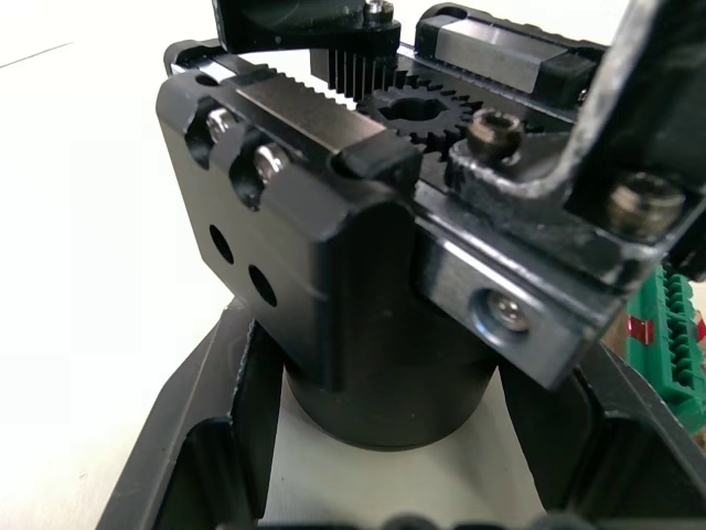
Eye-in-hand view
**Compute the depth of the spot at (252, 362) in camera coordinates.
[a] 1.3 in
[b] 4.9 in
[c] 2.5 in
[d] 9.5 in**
[c]

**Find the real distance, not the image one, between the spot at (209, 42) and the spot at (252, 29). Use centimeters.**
0.9 cm

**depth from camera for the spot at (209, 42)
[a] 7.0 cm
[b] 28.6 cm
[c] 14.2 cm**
[a]

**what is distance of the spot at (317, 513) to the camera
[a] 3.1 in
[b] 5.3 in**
[a]

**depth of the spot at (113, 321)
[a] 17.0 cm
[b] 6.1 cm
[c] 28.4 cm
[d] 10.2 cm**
[d]

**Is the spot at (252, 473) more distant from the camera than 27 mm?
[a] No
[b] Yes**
[b]

